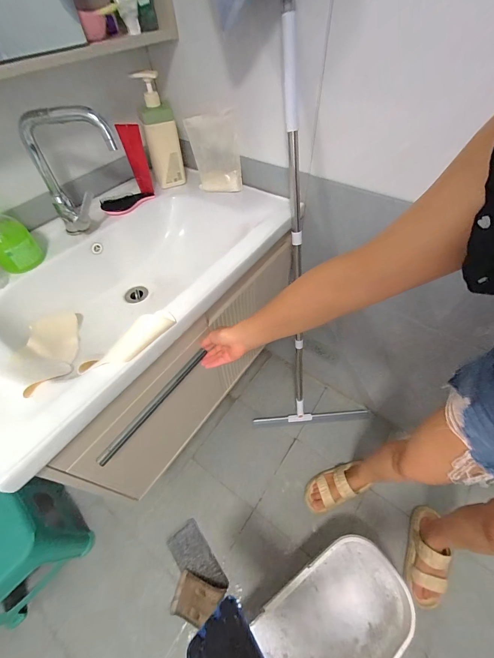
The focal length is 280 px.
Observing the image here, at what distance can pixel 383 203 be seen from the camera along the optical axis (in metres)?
0.61

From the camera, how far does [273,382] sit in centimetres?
118.2

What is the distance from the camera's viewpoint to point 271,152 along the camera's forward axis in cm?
73.5

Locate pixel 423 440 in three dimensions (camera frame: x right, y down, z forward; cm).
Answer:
(35.9, 22.7, 57.7)

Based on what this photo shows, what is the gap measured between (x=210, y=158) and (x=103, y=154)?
26.2 centimetres

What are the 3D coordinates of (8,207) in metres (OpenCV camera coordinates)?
(-0.531, -0.270, 0.630)

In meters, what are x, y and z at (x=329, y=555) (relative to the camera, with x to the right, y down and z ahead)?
(0.220, 0.607, 0.758)

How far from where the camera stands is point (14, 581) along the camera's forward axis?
28.28 inches

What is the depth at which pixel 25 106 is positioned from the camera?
47.9 centimetres

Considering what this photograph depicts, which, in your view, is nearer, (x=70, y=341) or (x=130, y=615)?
(x=70, y=341)

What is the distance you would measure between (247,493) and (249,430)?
0.22 m

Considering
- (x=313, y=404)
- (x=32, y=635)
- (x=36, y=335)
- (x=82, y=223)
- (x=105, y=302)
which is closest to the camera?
(x=36, y=335)

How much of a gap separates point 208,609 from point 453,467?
766 millimetres

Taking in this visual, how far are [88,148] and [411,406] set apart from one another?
1243 mm

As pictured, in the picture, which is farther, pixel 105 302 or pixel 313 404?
pixel 313 404

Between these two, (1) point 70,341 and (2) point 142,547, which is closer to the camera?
(1) point 70,341

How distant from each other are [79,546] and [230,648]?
2.109 ft

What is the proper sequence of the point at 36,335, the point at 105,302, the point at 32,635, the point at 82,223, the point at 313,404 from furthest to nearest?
the point at 313,404
the point at 32,635
the point at 105,302
the point at 82,223
the point at 36,335

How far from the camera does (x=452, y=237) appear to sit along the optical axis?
0.25 m

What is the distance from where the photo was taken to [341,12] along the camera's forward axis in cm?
45.4

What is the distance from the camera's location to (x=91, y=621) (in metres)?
0.81

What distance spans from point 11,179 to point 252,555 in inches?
46.25

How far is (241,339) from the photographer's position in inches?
20.62
